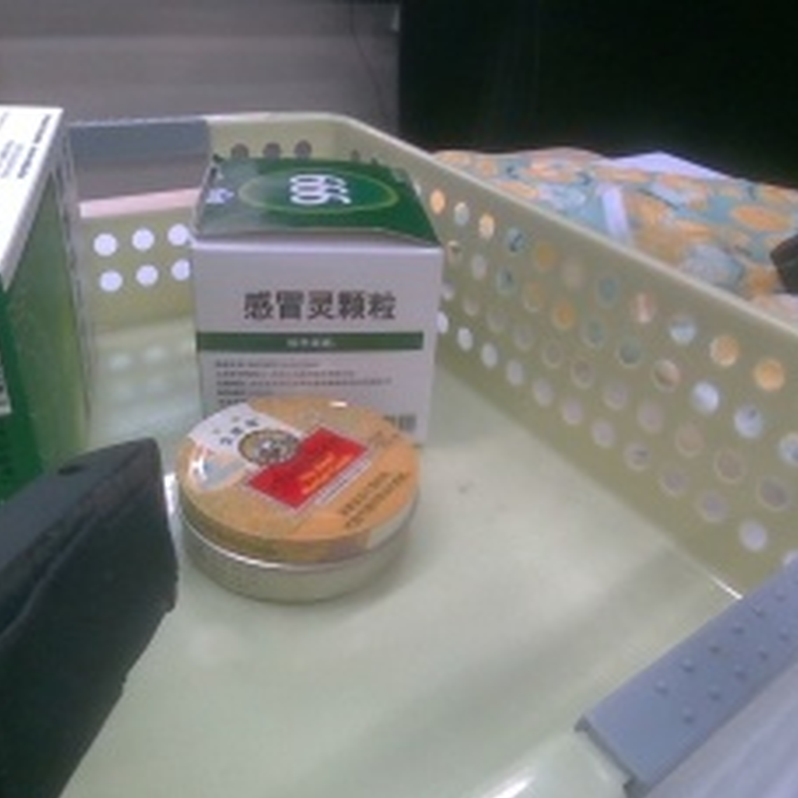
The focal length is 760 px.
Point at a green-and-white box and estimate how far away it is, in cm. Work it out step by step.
Position in the image: (313, 260)
Edge pixels: (192, 283), (440, 305)
Size in pixels = sqrt((440 - 192)^2 + (305 - 283)^2) = 249 px
True size: about 7.5 cm
Distance = focal length * true size / size in pixels = 760 * 7.5 / 249 = 22.9 cm
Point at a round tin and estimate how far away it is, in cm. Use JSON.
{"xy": [299, 467], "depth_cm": 22.0}
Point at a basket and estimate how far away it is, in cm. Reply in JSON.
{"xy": [656, 446], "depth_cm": 24.4}
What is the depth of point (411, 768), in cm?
17.5
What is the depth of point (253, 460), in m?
0.220
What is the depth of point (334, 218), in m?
0.236
